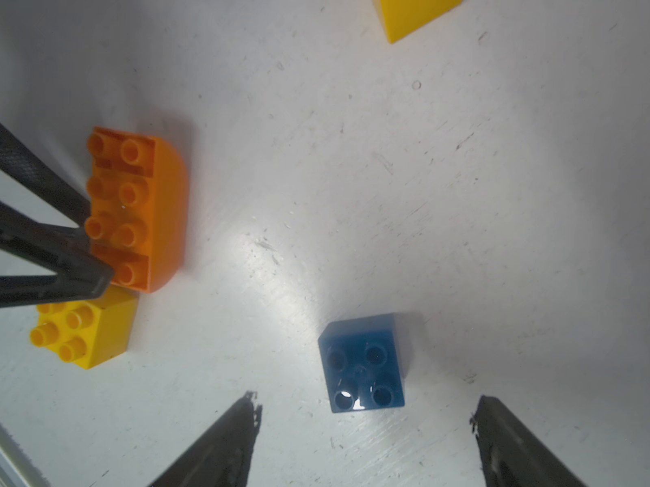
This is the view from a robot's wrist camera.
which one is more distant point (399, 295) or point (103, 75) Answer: In terms of distance to the camera, between point (399, 295) and point (103, 75) the larger belongs to point (103, 75).
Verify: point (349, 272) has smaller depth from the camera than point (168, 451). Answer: yes
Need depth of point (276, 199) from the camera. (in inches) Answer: The distance from the camera to point (276, 199) is 5.0 inches.
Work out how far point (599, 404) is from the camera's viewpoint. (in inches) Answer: Point (599, 404) sits 4.1 inches from the camera.
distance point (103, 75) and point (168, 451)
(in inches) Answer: The estimated distance from point (168, 451) to point (103, 75) is 7.2 inches.
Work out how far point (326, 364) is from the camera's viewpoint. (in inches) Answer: The distance between the lens and point (326, 364) is 4.2 inches.
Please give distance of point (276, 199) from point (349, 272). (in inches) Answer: Going straight from point (276, 199) to point (349, 272) covers 1.8 inches.
